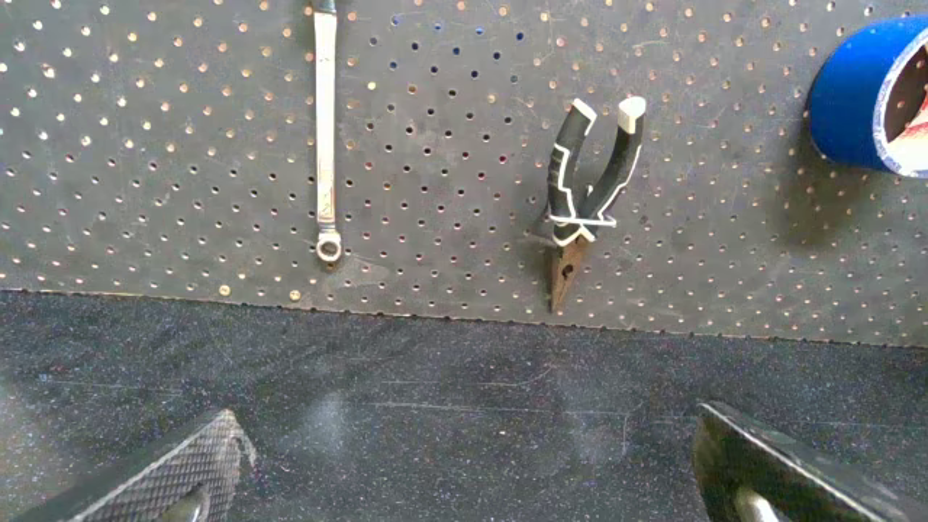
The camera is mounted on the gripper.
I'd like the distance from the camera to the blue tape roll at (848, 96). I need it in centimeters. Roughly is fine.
28
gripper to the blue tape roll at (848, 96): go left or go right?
right
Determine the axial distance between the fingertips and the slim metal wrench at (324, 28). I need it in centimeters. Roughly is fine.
23
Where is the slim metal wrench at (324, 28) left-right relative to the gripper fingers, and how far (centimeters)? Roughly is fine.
left: 9
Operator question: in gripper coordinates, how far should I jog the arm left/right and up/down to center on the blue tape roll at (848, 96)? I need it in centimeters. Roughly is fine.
right: 23 / up: 4
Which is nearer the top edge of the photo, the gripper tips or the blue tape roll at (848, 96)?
the blue tape roll at (848, 96)
